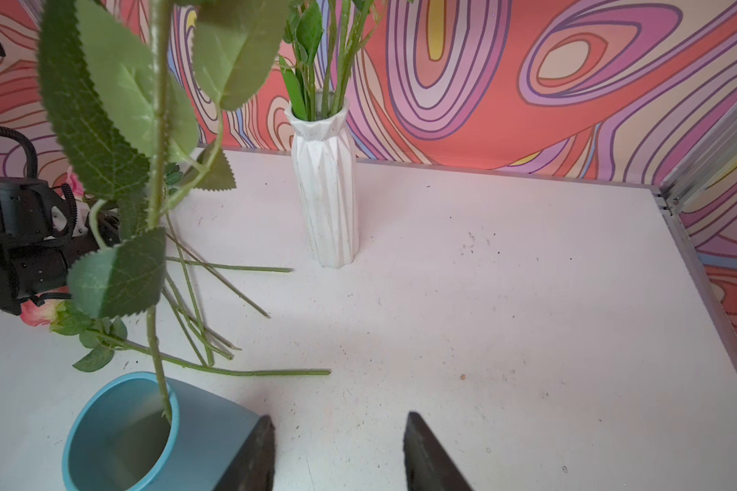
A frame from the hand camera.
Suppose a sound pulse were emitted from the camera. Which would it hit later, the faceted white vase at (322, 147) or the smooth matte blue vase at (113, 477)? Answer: the faceted white vase
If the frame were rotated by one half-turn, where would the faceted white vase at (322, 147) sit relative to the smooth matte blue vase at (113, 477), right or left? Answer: left
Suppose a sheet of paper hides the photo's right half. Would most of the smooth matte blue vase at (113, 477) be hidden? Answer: no
